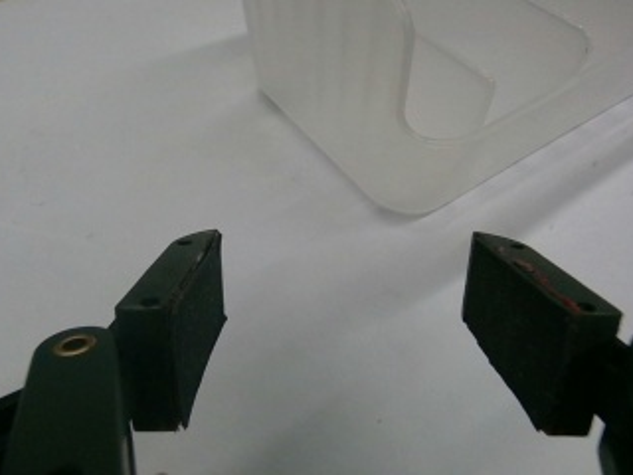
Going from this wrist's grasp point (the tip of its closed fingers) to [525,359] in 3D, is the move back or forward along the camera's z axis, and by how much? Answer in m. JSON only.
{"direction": "back", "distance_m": 0.034}

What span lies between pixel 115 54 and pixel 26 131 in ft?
0.253

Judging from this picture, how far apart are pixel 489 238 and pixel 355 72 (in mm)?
85

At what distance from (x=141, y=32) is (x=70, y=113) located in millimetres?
86

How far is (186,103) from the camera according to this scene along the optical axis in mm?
236

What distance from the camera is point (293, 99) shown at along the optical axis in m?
0.210

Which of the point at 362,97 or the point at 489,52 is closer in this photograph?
the point at 362,97

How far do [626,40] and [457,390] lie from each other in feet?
0.584

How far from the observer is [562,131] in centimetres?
21.8

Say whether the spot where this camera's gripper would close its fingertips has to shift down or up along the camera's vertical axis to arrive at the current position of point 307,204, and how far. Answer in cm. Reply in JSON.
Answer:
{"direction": "up", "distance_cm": 2.2}

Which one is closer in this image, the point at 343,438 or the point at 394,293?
the point at 343,438

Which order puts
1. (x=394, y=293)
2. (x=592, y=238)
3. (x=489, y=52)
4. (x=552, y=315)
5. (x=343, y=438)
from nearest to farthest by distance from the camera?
(x=552, y=315)
(x=343, y=438)
(x=394, y=293)
(x=592, y=238)
(x=489, y=52)

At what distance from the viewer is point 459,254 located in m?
0.183

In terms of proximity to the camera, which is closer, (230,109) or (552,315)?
(552,315)

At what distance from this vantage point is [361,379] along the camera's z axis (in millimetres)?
150

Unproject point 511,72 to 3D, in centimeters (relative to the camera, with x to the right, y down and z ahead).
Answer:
(9.2, -7.8, 20.5)

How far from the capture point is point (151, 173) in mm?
204

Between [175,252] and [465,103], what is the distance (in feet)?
0.408

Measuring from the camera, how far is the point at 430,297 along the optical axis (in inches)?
6.68

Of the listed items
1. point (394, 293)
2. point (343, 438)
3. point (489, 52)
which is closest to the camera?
point (343, 438)

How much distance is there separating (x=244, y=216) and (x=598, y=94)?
6.89 inches

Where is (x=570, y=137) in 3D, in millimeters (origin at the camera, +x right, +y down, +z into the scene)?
(134, -53, 230)

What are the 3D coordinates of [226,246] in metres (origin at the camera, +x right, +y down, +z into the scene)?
(-0.038, 0.004, 0.181)

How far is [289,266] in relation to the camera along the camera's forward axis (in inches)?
6.93

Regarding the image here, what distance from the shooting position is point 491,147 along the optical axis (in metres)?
0.169

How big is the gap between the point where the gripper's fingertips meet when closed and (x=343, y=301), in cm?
5.6

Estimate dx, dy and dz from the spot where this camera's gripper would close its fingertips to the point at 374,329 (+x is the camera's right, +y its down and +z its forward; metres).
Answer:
(0.016, 0.027, 0.047)
